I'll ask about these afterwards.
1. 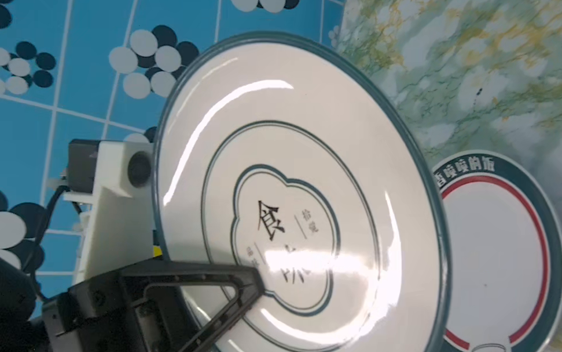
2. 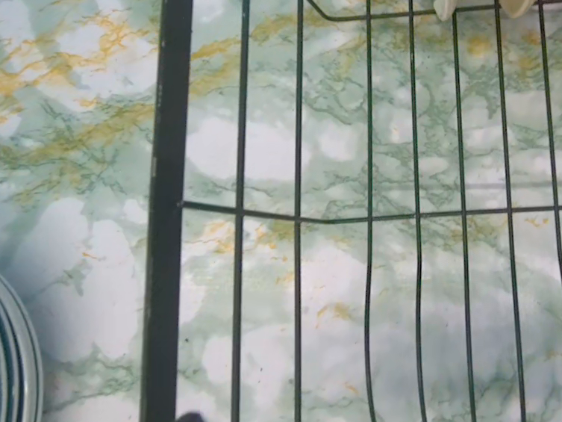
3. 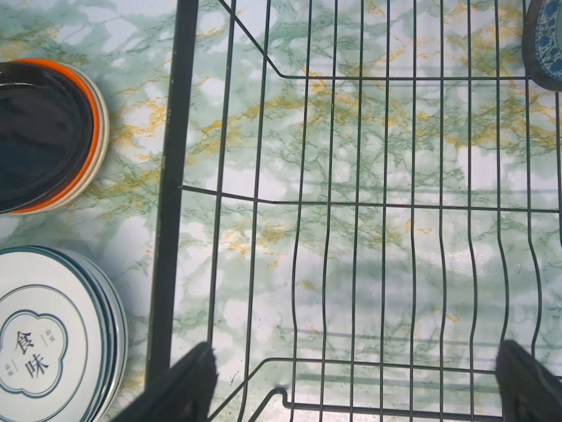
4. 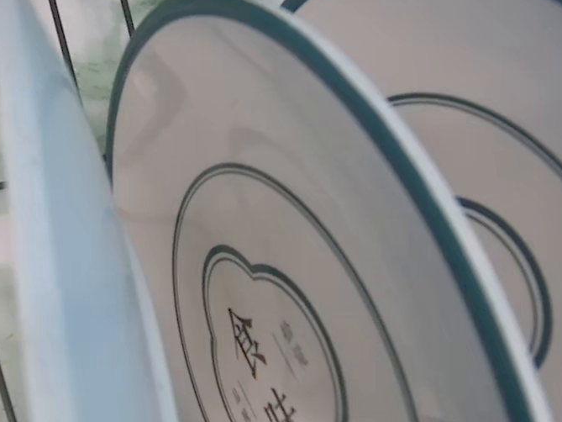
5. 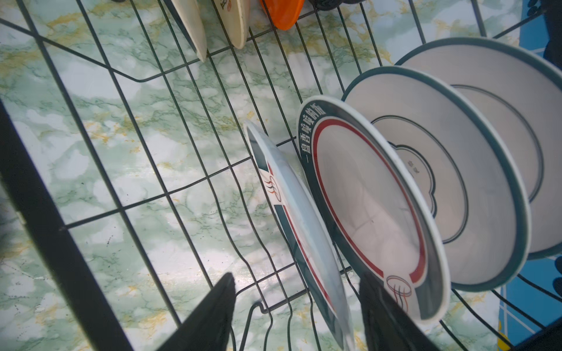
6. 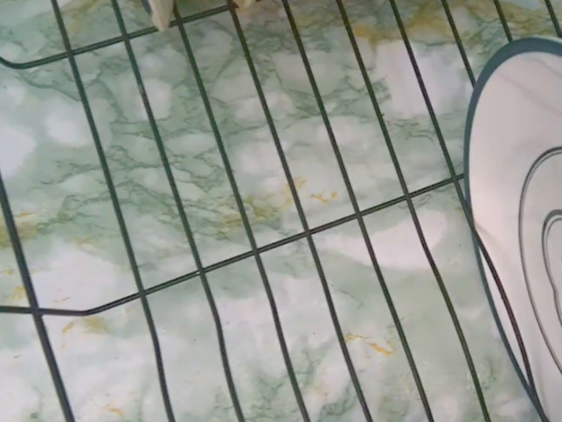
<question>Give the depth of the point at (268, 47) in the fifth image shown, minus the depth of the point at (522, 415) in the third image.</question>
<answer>178 millimetres.</answer>
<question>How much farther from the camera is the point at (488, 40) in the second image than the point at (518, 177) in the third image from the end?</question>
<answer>151 millimetres.</answer>
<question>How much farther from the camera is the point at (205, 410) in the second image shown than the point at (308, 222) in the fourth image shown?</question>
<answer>216 millimetres.</answer>
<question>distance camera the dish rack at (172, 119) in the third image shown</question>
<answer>169 millimetres.</answer>
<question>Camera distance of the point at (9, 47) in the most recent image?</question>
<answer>357 millimetres.</answer>
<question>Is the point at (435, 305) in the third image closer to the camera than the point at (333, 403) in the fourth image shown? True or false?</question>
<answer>False.</answer>
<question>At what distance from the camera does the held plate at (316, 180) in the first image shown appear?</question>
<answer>175 millimetres.</answer>
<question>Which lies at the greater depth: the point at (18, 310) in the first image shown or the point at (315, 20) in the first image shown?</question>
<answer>The point at (315, 20) in the first image shown.</answer>
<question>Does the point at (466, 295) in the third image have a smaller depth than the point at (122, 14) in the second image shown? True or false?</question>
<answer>True.</answer>
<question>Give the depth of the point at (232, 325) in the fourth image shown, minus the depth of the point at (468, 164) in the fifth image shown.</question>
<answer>44 millimetres.</answer>
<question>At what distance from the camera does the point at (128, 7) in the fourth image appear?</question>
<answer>233 millimetres.</answer>
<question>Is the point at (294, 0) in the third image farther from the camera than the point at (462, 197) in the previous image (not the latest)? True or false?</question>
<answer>True.</answer>
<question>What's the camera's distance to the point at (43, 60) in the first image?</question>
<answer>564 millimetres.</answer>
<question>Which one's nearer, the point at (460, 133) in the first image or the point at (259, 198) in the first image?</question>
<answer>The point at (259, 198) in the first image.</answer>
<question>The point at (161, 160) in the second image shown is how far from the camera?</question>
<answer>186 millimetres.</answer>
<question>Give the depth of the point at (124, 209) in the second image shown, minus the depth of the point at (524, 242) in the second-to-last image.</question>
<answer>266 millimetres.</answer>
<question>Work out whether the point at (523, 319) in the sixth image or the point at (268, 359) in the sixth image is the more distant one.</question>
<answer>The point at (268, 359) in the sixth image.</answer>
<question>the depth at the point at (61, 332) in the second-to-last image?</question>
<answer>235 millimetres.</answer>
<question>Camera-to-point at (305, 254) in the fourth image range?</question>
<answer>126 millimetres.</answer>
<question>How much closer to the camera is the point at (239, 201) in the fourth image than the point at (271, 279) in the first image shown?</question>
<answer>71 millimetres.</answer>
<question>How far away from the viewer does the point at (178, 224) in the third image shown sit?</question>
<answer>170 millimetres.</answer>
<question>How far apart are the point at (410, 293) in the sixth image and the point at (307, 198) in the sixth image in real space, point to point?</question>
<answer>71 millimetres.</answer>
